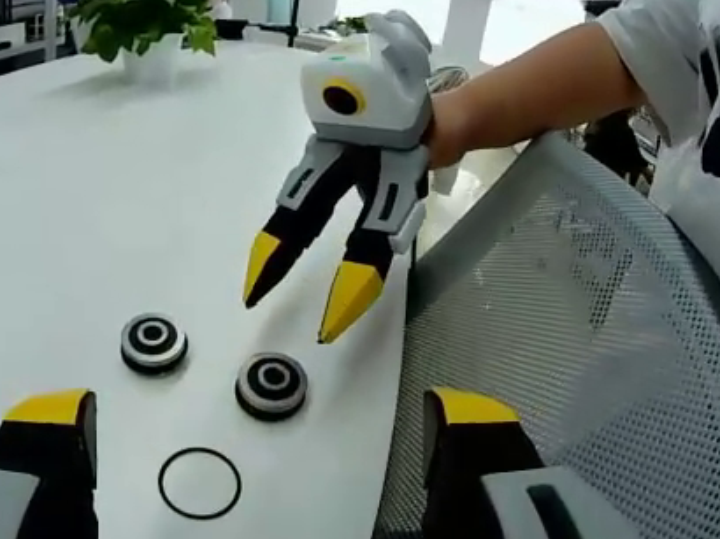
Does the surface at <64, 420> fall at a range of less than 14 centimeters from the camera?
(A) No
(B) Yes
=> (B) Yes
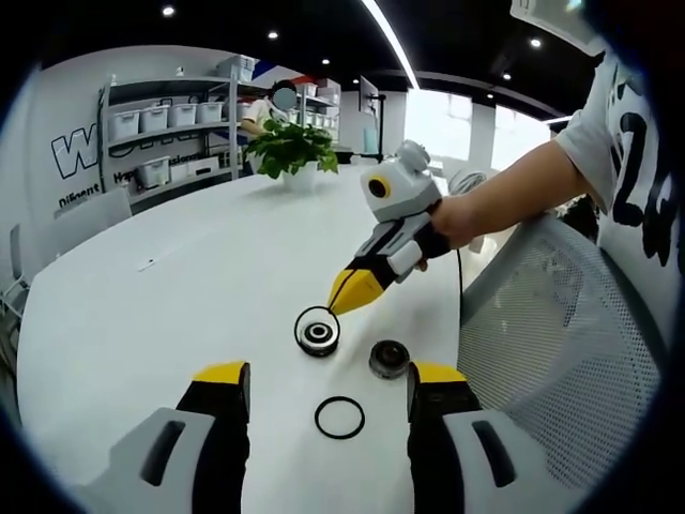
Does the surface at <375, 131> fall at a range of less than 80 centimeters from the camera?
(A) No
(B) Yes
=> (A) No
